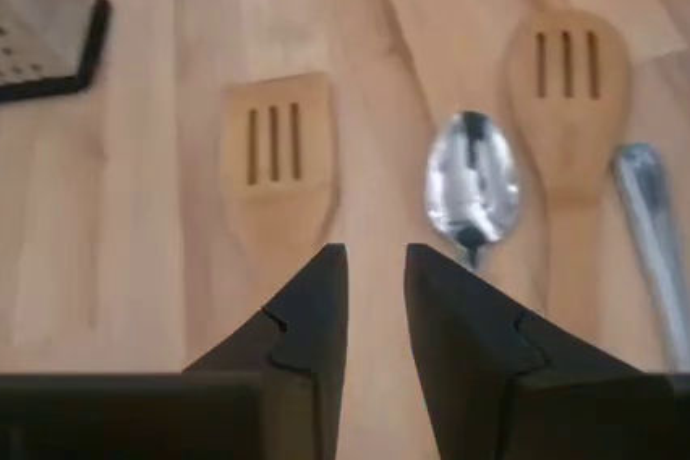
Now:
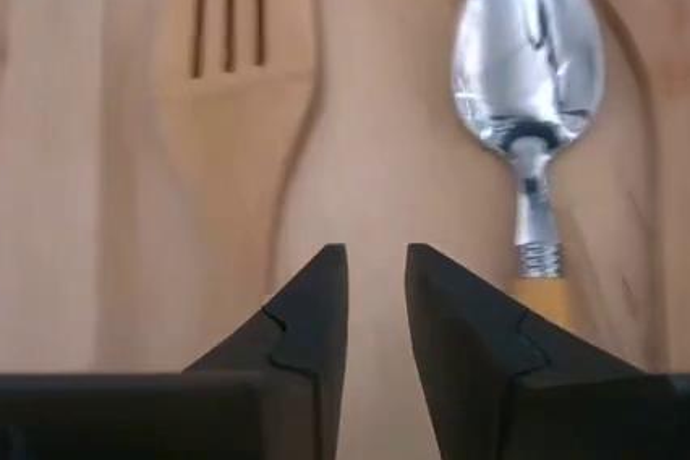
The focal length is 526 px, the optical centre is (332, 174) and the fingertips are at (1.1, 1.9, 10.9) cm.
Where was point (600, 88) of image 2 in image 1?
[517, 205]
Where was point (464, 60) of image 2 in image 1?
[432, 182]
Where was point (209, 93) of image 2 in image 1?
[262, 196]
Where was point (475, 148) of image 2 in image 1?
[437, 242]
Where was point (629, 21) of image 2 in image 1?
[537, 159]
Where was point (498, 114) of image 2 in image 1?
[453, 220]
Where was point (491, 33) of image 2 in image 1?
[450, 164]
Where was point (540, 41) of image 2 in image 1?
[481, 172]
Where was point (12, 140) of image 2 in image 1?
[115, 222]
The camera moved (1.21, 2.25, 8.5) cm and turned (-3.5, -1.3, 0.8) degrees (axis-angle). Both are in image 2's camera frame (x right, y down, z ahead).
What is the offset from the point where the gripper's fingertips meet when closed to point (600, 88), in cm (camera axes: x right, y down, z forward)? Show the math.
In image 1: (517, 205)
Lens distortion: small
Corrected for the turn = (517, 205) rotated by (3.5, 1.3, -0.8) degrees = (530, 170)
Parallax in y = 170 - 88 = 82 px
Pixels from centre = 170 - 174 = -4 px
Depth = (focal length · move down - pixels from centre · move ahead) / parallax = (526 · 2.25 - (-4) · 8.5) / 82 = (1183.5 - (-34)) / 82 = 1217.5 / 82 = 14.8 cm
Right of the camera = (x - centre x) · depth / focal length = (600 - 332) · 14.8 / 526 = 7.5 cm
Down from the camera = (y - centre y) · depth / focal length = (88 - 174) · 14.8 / 526 = -2.4 cm
From the fingertips = (right, down, depth) - fingertips = (7.5, -2.4, 14.8) - (1.1, 1.9, 10.9) = (6.4, -4.3, 3.9) cm
If I closed now, would that point be between the fingertips? no
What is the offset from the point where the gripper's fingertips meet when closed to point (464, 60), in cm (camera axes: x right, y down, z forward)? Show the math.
In image 1: (432, 182)
Lens distortion: small
Corrected for the turn = (432, 182) rotated by (3.5, 1.3, -0.8) degrees = (444, 148)
Parallax in y = 148 - 60 = 88 px
Pixels from centre = 148 - 174 = -26 px
Depth = (focal length · move down - pixels from centre · move ahead) / parallax = (526 · 2.25 - (-26) · 8.5) / 88 = (1183.5 - (-221)) / 88 = 1404.5 / 88 = 16.0 cm
Right of the camera = (x - centre x) · depth / focal length = (464 - 332) · 16.0 / 526 = 4.0 cm
Down from the camera = (y - centre y) · depth / focal length = (60 - 174) · 16.0 / 526 = -3.5 cm
From the fingertips = (right, down, depth) - fingertips = (4.0, -3.5, 16.0) - (1.1, 1.9, 10.9) = (2.9, -5.4, 5.1) cm
If I closed now, would that point be between the fingertips? no
